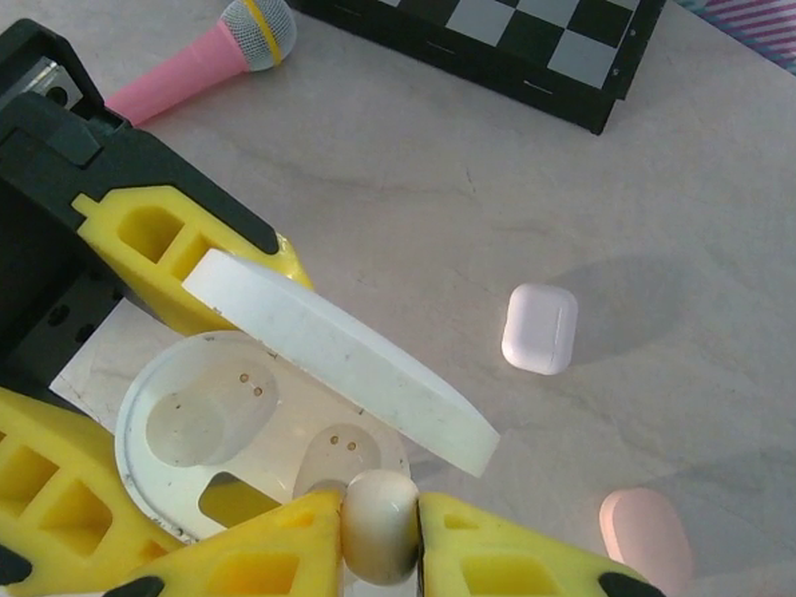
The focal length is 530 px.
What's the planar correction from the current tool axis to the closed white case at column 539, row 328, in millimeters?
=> right by 105mm, down by 79mm
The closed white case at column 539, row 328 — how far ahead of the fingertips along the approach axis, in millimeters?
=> 233mm
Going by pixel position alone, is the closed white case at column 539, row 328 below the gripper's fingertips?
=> no
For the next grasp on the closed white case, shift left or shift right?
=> right
